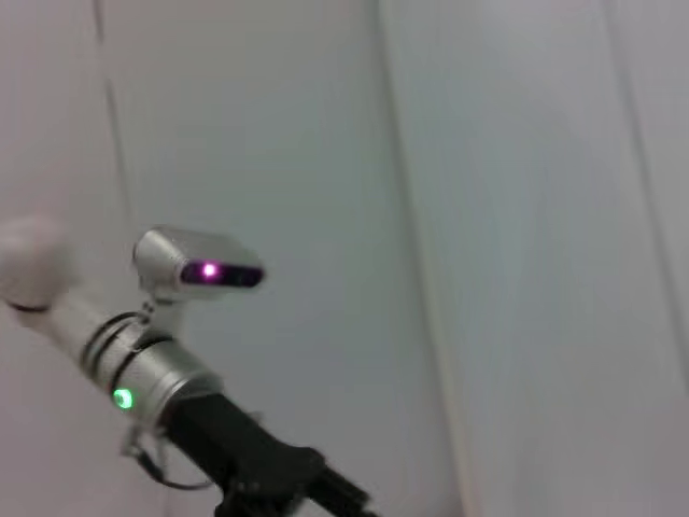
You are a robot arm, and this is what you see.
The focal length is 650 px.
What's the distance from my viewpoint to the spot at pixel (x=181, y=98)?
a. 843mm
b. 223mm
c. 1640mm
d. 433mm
a.
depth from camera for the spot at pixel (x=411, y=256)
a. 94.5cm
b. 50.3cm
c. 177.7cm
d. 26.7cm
a.
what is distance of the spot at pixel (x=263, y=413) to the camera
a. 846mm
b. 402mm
a.
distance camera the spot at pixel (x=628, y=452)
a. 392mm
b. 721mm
b.
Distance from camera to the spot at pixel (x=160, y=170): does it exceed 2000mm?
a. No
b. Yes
a.
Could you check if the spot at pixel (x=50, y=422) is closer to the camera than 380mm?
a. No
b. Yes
a.
